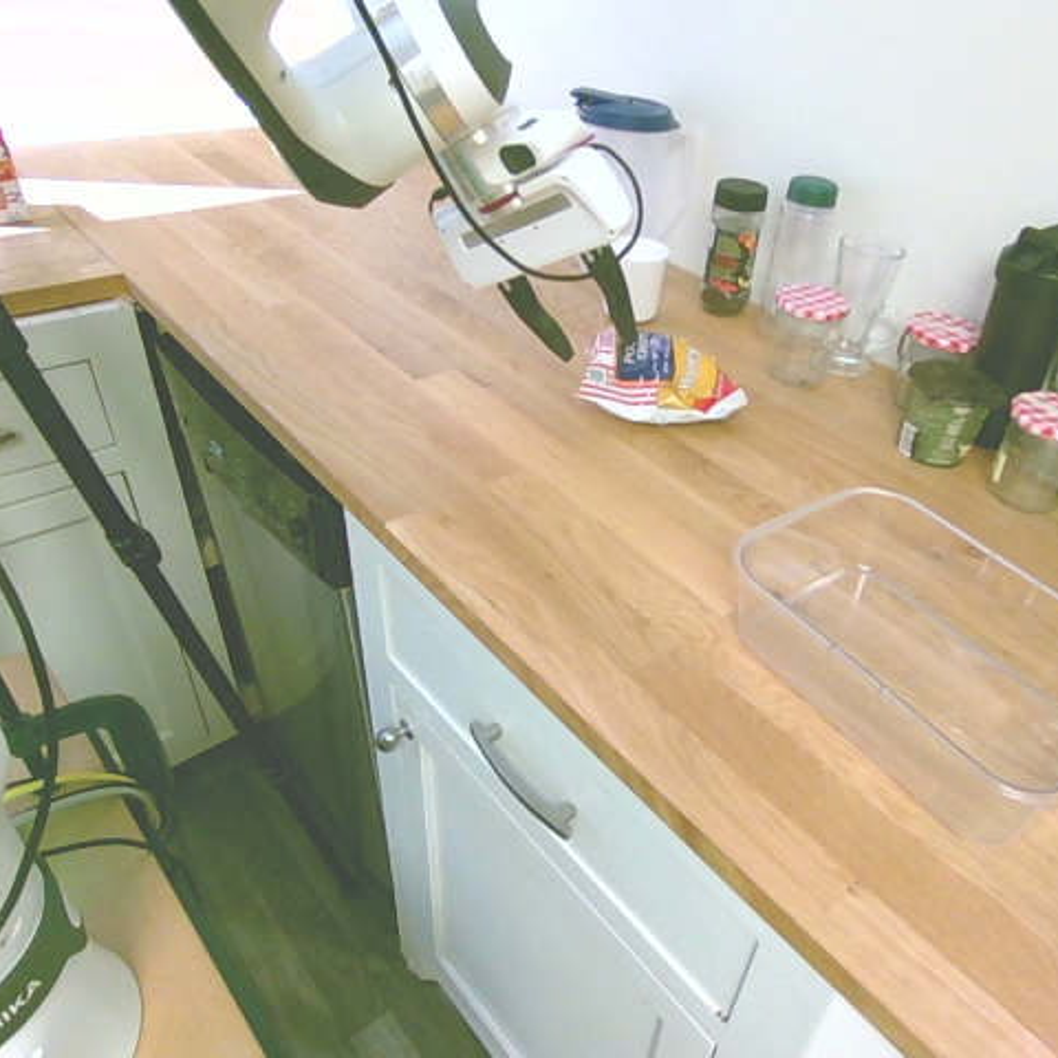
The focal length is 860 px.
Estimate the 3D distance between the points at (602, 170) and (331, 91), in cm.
21.6
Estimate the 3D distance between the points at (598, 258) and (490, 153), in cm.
12.2
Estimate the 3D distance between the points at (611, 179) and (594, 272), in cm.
8.0
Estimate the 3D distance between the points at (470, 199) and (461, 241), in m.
0.082
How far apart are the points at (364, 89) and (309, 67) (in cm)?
4.5
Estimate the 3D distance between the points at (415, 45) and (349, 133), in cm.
7.4
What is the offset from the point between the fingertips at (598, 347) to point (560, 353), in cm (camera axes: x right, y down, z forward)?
-3.8, 0.3, 1.6
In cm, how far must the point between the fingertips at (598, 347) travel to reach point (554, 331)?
4.9
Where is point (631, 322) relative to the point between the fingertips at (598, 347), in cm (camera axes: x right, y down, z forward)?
3.2, -1.4, -3.8
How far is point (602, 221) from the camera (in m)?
0.704
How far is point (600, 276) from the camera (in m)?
0.757
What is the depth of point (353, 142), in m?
0.600
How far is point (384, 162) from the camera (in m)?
0.619
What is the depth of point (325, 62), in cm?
59.1
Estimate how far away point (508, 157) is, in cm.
68.7
